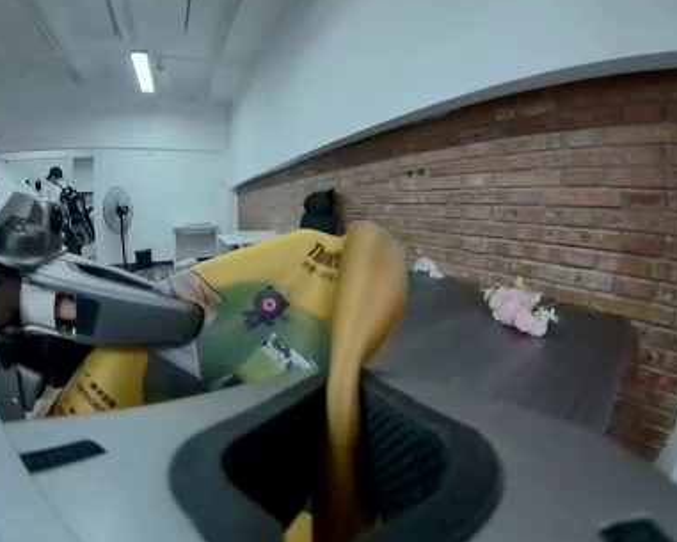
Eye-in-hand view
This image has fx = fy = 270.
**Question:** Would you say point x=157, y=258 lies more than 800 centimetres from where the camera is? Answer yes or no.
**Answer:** No

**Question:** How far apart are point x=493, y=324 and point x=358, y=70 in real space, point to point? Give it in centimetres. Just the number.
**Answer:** 131.1

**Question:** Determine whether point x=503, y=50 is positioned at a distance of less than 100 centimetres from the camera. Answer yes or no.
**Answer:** Yes

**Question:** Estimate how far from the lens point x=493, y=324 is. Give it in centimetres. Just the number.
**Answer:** 60.2

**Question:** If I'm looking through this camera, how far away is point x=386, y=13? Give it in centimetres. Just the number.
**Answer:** 89.5

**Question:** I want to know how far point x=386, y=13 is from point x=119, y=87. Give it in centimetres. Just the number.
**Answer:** 489.3

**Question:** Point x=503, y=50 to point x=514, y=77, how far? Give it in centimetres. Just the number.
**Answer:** 10.4

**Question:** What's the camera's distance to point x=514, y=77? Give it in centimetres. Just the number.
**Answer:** 55.5

